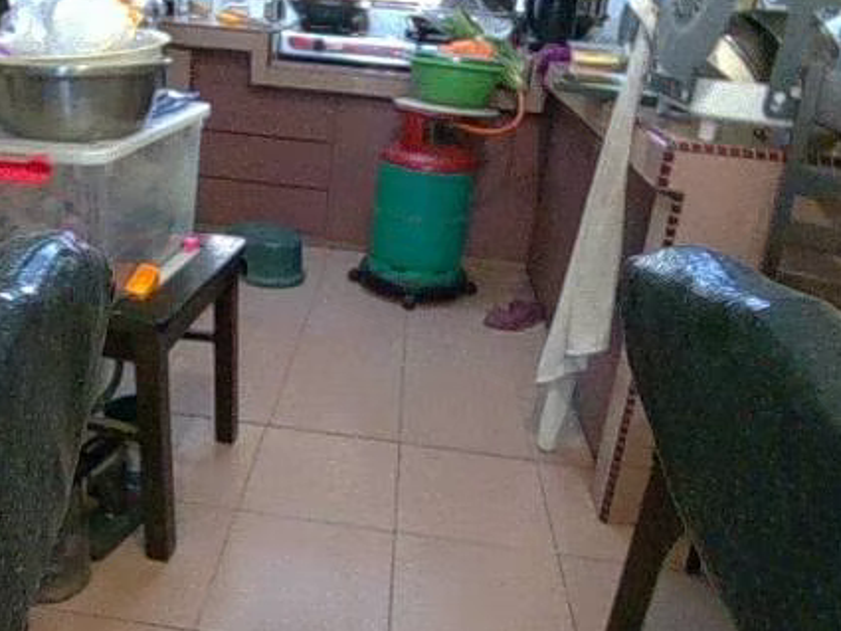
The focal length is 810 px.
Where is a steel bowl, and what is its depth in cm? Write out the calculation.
Position in the image: (42, 101)
Edge pixels: (69, 141), (70, 62)
Span in the image = √((70 - 69)² + (141 - 62)²) = 79 px
Physical span ≈ 10.8 cm
Depth = focal length × physical span / span in the image = 810 × 10.8 / 79 = 110.7 cm
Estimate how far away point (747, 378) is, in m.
0.075
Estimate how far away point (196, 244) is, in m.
1.377
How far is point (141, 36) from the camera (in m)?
1.079
